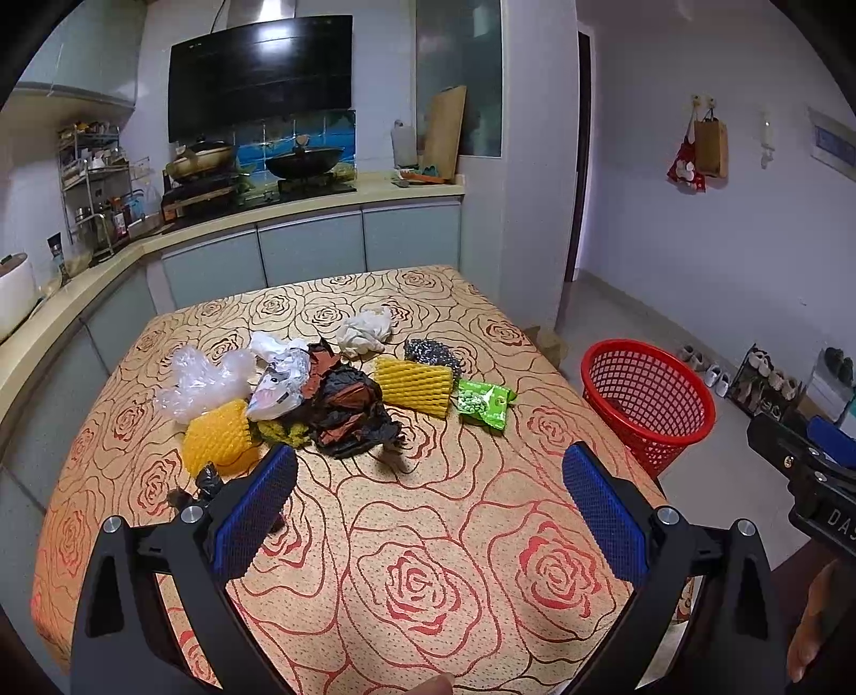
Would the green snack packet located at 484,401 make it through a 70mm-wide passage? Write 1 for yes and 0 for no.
1
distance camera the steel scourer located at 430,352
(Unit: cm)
Approx. 33.3cm
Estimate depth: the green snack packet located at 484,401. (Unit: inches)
Approx. 12.0in
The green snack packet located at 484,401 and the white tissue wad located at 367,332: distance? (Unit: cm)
Approx. 16.5cm
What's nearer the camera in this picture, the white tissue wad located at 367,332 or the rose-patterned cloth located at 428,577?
The rose-patterned cloth
